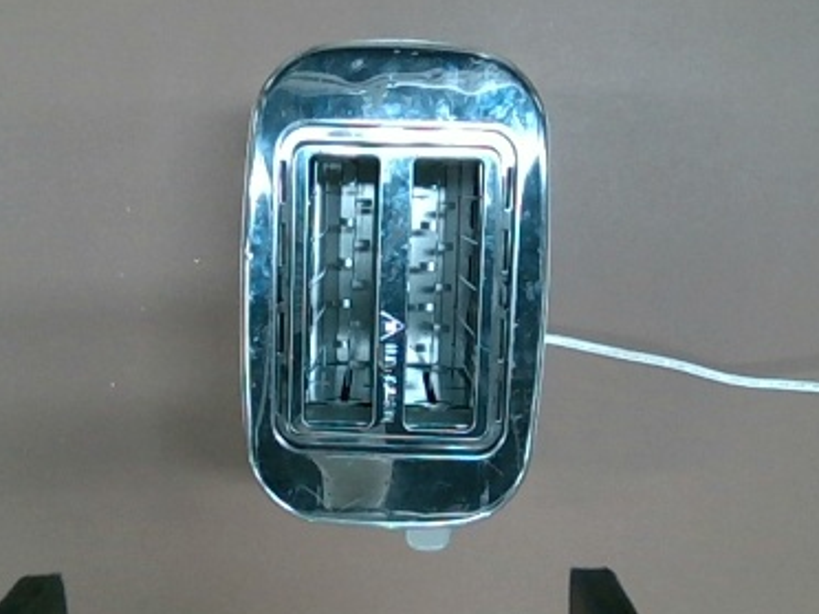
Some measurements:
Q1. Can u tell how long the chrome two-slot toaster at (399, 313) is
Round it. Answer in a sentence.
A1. It's about 24 cm long.

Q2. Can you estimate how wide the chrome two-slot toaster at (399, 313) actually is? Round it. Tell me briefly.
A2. 15 cm or so.

